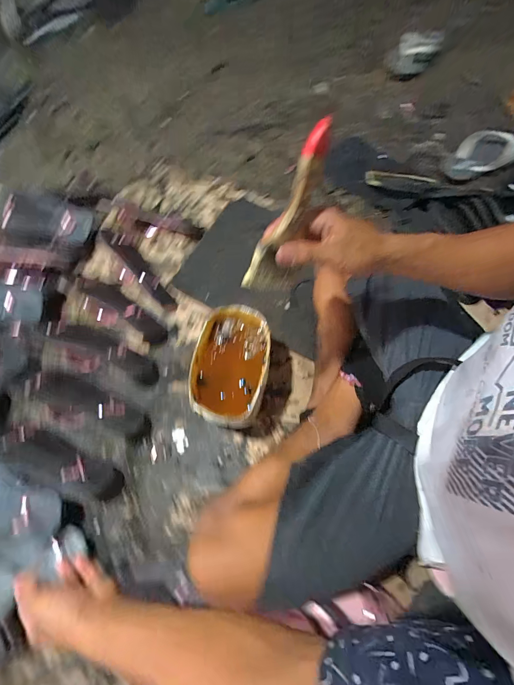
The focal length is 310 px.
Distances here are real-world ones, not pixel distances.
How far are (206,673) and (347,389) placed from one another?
38.4cm

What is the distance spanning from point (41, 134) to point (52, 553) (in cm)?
105.8

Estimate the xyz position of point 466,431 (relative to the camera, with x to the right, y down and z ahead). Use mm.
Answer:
(174, 74, 260)

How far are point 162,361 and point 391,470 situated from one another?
0.447 m

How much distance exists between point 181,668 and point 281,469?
211mm

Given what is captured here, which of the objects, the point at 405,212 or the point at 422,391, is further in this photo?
the point at 405,212

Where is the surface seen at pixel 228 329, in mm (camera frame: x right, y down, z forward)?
(-51, -24, 577)

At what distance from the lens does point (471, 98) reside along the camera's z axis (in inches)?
34.82

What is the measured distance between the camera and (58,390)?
60.8 cm

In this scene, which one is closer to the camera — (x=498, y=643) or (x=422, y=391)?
(x=498, y=643)

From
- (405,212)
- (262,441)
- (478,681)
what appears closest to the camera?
(478,681)

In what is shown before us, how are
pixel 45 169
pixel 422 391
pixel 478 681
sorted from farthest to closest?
pixel 45 169 > pixel 422 391 > pixel 478 681

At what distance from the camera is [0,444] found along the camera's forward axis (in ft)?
1.783

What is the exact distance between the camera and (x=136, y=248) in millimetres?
729

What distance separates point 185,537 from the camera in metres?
0.544

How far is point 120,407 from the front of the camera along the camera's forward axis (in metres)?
0.584

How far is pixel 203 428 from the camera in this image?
0.613 m

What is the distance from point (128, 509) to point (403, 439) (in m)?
0.469

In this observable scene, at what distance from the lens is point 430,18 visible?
95.4 cm

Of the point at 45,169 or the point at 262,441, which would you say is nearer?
the point at 262,441

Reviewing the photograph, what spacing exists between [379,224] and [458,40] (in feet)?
2.304

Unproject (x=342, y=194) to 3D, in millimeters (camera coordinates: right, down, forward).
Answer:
(207, -357, 758)

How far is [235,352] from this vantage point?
0.582 metres
